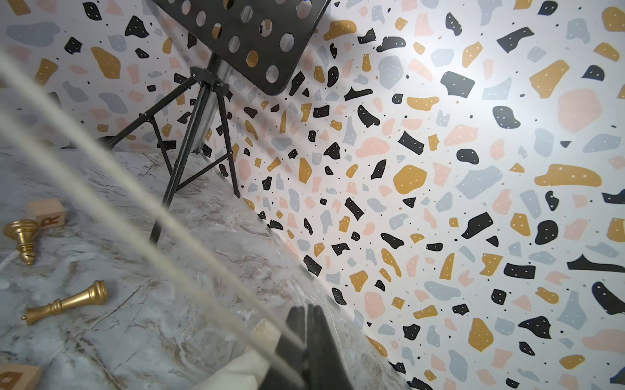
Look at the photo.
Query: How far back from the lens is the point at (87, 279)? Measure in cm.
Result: Approximately 30.6 centimetres.
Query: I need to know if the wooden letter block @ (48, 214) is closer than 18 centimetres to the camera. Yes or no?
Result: No.
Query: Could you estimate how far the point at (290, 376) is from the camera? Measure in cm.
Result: Approximately 6.1 centimetres.
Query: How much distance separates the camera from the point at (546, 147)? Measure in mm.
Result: Approximately 370 millimetres.
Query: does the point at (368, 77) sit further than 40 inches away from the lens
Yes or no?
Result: No.
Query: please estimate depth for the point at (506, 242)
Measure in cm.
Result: Approximately 40.4 centimetres.
